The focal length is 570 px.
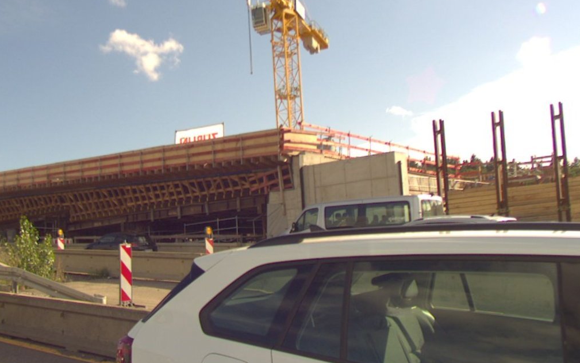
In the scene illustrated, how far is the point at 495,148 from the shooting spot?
23345 mm

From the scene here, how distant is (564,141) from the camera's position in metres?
22.4

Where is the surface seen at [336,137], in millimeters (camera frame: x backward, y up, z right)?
(-30978, 2226, 2342)

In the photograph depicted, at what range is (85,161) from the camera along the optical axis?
35202mm

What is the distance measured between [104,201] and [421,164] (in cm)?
2080

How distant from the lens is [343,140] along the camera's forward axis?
31321mm

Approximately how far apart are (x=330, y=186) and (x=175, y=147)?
927 cm

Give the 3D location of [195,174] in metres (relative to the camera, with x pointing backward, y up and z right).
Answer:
(-31.14, 0.41, -5.19)

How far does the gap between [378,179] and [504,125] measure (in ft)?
17.8

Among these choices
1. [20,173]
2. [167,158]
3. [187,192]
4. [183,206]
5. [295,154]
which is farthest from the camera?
[20,173]

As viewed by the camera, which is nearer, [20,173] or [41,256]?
[41,256]

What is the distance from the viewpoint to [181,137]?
31.4m

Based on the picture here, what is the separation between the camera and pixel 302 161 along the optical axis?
2841 centimetres

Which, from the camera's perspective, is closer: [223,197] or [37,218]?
[223,197]

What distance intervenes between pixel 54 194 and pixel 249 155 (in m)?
18.0

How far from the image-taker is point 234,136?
29.3m

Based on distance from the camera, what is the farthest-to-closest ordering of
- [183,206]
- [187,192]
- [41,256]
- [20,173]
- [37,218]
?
[37,218] > [20,173] > [187,192] > [183,206] > [41,256]

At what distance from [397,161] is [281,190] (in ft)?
18.8

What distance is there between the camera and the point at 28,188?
38.4 metres

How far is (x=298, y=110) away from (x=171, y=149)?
31.7m

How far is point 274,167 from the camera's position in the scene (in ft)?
96.4

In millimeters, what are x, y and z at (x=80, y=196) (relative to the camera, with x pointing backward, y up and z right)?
(-40002, -979, -15189)

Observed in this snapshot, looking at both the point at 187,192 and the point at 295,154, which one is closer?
the point at 295,154
